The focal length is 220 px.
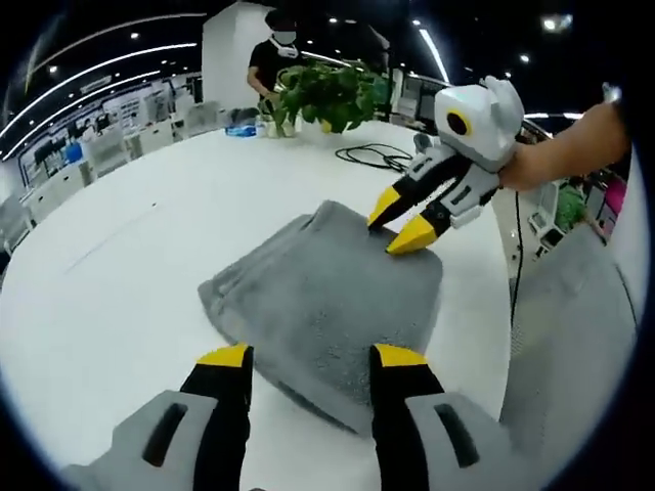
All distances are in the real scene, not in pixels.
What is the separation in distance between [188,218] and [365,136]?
2.714 feet

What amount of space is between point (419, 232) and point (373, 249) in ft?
0.166

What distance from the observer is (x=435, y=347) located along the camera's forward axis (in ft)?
0.570

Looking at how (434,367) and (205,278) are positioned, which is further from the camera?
(205,278)

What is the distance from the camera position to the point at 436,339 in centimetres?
18.0

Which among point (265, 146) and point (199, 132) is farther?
point (199, 132)

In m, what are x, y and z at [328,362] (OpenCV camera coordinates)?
(0.005, 0.081, 0.141)

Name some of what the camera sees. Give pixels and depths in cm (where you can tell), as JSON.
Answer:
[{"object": "potted plant", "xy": [328, 97], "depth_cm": 50.5}, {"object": "grey towel", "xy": [322, 297], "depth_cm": 18.0}, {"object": "white table", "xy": [133, 246]}, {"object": "person", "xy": [274, 51]}, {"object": "black cable", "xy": [374, 155]}]

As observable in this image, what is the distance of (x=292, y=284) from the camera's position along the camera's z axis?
0.618 ft

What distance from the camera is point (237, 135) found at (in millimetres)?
740

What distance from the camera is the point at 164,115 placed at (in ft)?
6.533

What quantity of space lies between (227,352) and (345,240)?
0.162 meters

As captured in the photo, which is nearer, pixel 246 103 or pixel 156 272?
pixel 156 272

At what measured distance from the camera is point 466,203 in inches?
6.63

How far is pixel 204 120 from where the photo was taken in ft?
6.470

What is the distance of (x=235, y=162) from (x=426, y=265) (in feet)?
1.651

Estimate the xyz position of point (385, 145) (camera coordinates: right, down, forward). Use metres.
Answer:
(0.239, -0.388, 0.722)

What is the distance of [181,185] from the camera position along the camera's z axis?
0.392 metres
